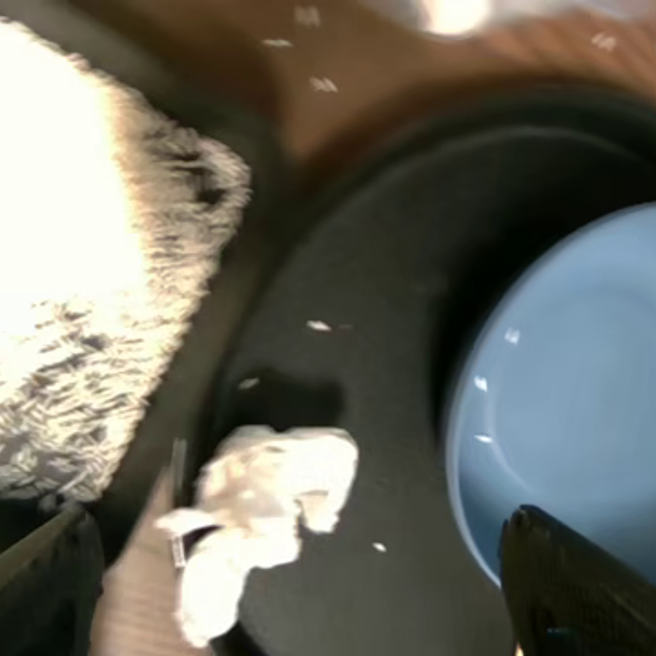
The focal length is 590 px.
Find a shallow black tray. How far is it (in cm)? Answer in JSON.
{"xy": [511, 170], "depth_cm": 27.8}
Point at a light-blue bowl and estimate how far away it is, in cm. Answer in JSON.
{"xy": [640, 410], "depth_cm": 33.4}
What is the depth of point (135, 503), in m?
0.229
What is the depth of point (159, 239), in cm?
23.6
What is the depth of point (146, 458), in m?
0.247
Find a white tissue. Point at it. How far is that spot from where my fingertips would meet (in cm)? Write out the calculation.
Where the fingertips would meet: at (295, 540), depth ~ 9.5 cm
White tissue: at (276, 476), depth ~ 24.1 cm
Forward = object depth - fingertip depth = 24.1 - 9.5 = 14.6 cm
Right of the fingertips ~ -0.9 cm
Down from the fingertips ~ 2.6 cm
Total distance = sqrt(forward**2 + right**2 + down**2) = sqrt(14.6**2 + (-0.9)**2 + 2.6**2) = 14.9 cm
